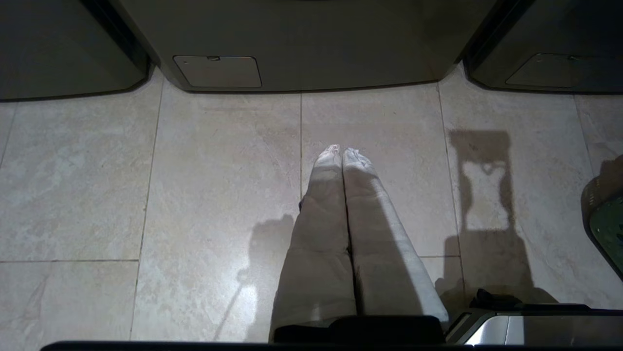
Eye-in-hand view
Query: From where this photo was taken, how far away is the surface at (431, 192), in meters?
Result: 0.701 m
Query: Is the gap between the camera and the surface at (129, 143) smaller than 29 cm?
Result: No
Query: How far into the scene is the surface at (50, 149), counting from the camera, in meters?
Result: 0.720 m
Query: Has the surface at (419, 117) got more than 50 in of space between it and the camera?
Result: No
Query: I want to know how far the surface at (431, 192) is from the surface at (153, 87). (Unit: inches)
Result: 27.1 in
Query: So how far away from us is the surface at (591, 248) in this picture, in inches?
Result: 26.3 in
